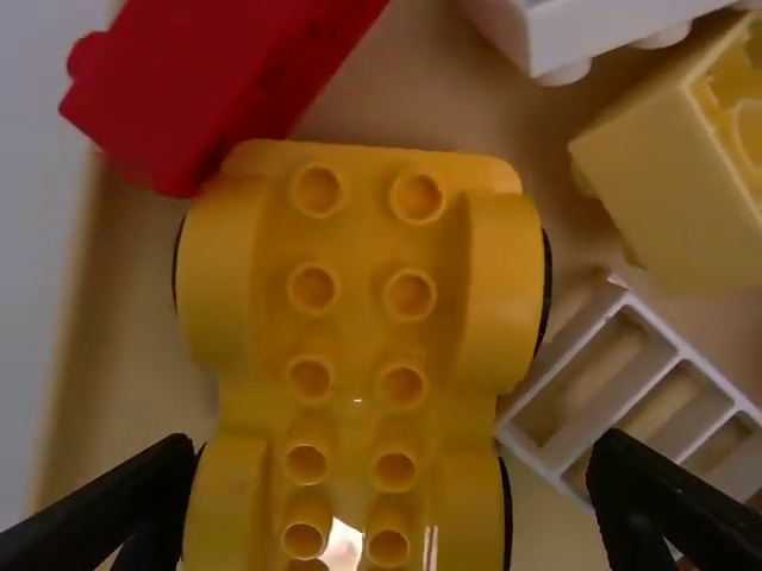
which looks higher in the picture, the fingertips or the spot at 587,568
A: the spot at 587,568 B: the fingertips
B
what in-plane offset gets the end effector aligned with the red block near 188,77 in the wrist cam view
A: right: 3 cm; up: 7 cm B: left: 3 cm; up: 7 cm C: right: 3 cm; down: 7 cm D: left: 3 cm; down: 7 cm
B
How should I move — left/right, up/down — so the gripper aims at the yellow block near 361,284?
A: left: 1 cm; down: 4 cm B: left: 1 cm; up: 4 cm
B
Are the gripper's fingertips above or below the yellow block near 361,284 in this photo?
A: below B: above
A
